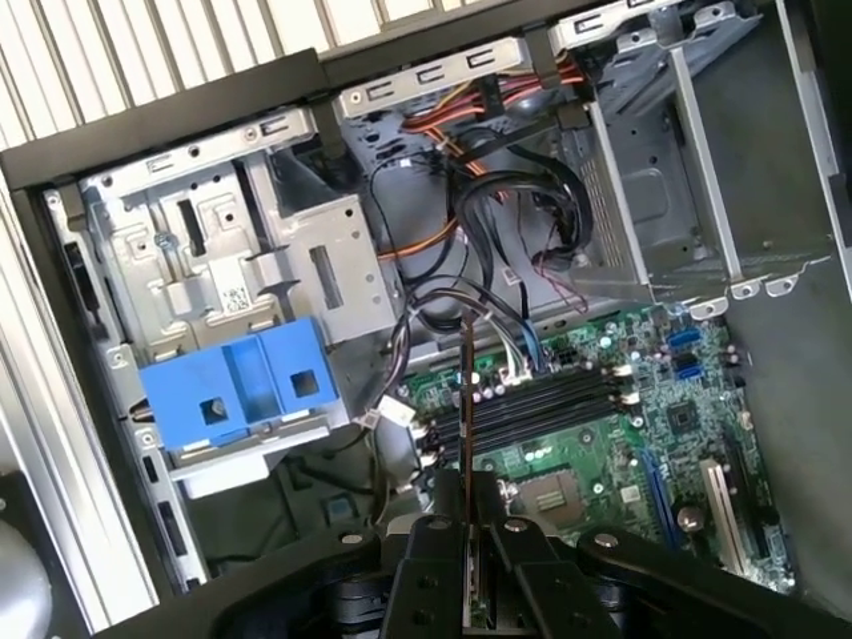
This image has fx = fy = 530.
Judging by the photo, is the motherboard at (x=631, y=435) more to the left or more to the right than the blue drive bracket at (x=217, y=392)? right
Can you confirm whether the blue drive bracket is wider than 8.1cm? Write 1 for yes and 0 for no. 0
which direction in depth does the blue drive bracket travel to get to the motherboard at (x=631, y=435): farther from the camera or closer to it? farther
